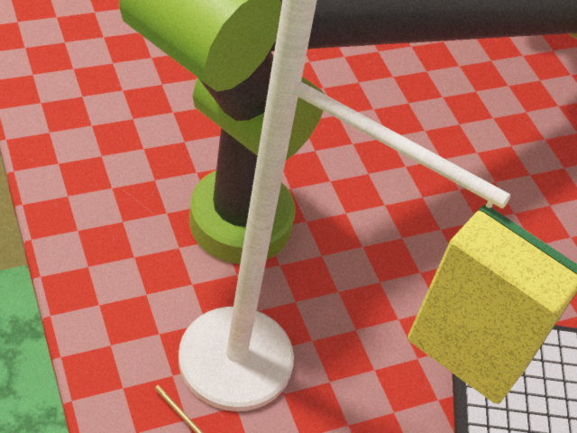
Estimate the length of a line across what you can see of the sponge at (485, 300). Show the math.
Real span ≈ 7.3 cm
Opposite edges: (438, 268), (544, 340)
Span in the image = sqrt((544 - 438)^2 + (340 - 268)^2) = 128 px
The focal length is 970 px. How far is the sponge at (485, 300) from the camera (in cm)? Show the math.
Depth = focal length * real span / span in the image = 970 * 7.3 / 128 = 55.3 cm
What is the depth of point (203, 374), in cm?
86.2
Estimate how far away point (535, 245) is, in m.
0.559
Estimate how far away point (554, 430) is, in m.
0.870
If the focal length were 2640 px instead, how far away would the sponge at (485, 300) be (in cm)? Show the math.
Depth = focal length * real span / span in the image = 2640 * 7.3 / 128 = 150.6 cm
